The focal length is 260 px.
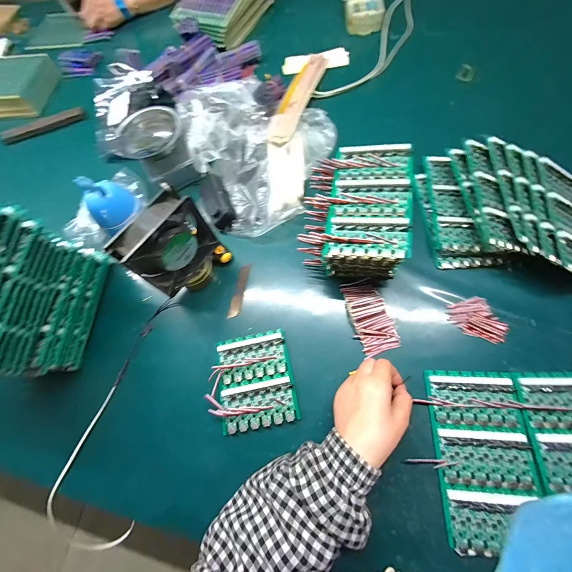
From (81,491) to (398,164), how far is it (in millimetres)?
620

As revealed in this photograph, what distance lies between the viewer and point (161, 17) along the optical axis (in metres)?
0.77

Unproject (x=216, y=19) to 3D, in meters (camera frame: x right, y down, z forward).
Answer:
(-0.167, -0.642, 0.637)

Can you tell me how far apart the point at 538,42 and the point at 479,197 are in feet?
3.08

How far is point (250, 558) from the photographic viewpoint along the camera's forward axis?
0.27 meters

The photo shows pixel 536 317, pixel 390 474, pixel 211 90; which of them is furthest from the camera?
pixel 211 90

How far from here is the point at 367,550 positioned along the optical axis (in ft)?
0.98

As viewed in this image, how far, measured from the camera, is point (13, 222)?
0.33m

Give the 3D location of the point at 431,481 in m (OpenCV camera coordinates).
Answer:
(0.172, 0.231, 0.313)

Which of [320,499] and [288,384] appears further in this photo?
[288,384]

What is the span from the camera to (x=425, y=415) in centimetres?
34.2

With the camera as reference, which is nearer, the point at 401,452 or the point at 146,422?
the point at 401,452

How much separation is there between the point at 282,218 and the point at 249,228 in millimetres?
65

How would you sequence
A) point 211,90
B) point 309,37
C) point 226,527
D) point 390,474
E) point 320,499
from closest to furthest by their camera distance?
point 320,499
point 226,527
point 390,474
point 211,90
point 309,37

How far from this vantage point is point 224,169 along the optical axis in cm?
50.3

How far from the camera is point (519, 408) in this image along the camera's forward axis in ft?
1.07

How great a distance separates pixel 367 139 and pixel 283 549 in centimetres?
77.7

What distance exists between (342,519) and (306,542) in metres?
0.04

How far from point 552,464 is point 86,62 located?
4.012 ft

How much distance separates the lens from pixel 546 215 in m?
0.36

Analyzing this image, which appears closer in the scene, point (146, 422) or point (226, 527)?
point (226, 527)

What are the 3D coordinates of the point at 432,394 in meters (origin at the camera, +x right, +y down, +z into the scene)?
(0.191, 0.142, 0.346)

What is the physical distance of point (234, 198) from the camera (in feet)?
1.58
